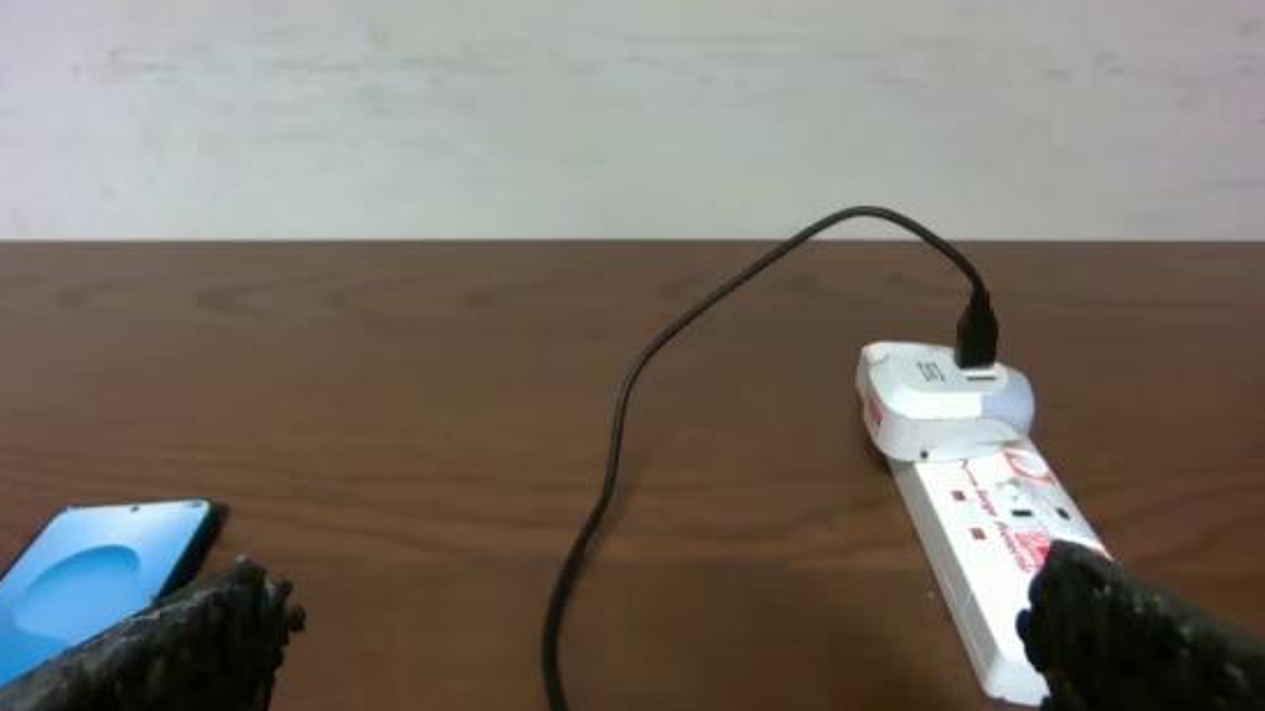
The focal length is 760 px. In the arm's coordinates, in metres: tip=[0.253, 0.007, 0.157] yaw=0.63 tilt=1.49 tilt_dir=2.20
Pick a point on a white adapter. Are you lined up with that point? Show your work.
White adapter: at (948, 415)
Where the gripper would land, going straight down: below the image
Offset right in the image ≈ 0.131 m
Offset up in the image ≈ 0.205 m
Image right, in the arm's axes = (cos(yaw), sin(yaw)) = (cos(0.63), sin(0.63)) = (0.808, 0.589)
Image up, in the arm's axes = (-sin(yaw), cos(yaw)) = (-0.589, 0.808)
Move = offset right × image right + offset up × image up = 0.131 × (0.808, 0.589) + 0.205 × (-0.589, 0.808) = (-0.015, 0.243) m
Target = tip + move = (0.253, 0.007) + (-0.015, 0.243) = (0.238, 0.250) m
Length of the move = √((-0.015)² + 0.243²) = 0.243 m
Lined up (within 0.02 m)? 0.243 ≥ 0.02, so no
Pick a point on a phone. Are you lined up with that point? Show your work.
Phone: at (110, 556)
Where the gripper would land, going straight down: below the image
Offset right in the image ≈ -0.229 m
Offset up in the image ≈ 0.167 m
Image right, in the arm's axes = (cos(yaw), sin(yaw)) = (cos(0.63), sin(0.63)) = (0.808, 0.589)
Image up, in the arm's axes = (-sin(yaw), cos(yaw)) = (-0.589, 0.808)
Move = offset right × image right + offset up × image up = -0.229 × (0.808, 0.589) + 0.167 × (-0.589, 0.808) = (-0.283, 0.000) m
Target = tip + move = (0.253, 0.007) + (-0.283, 0.000) = (-0.030, 0.007) m
Length of the move = √((-0.283)² + 0.000²) = 0.283 m
Lined up (within 0.02 m)? 0.283 ≥ 0.02, so no
